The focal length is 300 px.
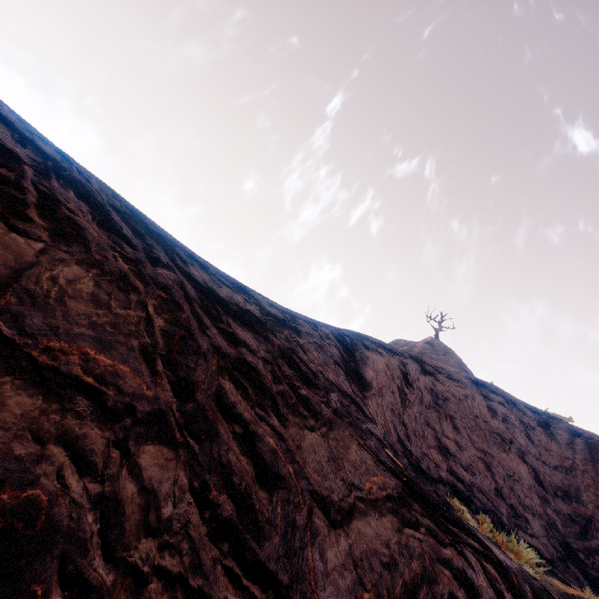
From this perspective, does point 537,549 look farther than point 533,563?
Yes

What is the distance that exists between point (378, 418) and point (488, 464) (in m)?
5.11

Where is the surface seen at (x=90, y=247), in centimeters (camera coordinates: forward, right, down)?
(238, -166, -41)

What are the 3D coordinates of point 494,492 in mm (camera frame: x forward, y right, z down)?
(8141, 5304, 5253)

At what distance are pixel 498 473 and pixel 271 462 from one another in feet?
31.6

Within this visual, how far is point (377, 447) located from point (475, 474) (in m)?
6.06

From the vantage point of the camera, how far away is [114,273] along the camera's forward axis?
7.99 ft

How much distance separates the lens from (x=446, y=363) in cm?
2117

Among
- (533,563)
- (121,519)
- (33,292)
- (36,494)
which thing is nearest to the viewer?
(36,494)

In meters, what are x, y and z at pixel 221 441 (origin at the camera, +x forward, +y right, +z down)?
(2.18, -0.57, 1.03)

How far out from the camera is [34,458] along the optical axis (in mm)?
1216

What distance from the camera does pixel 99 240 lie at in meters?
2.57

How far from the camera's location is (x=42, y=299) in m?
1.72

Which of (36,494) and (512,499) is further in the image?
(512,499)

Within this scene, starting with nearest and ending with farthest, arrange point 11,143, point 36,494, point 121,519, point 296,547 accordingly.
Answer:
point 36,494
point 121,519
point 296,547
point 11,143

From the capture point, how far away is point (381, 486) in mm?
3287

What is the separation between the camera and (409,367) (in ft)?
32.9

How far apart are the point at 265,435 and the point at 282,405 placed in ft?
1.90

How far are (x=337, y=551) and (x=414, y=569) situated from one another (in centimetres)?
86

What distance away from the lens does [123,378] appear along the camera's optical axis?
1830mm

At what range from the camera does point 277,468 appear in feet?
8.06

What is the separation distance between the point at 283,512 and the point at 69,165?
13.0 feet

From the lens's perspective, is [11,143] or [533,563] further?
[533,563]
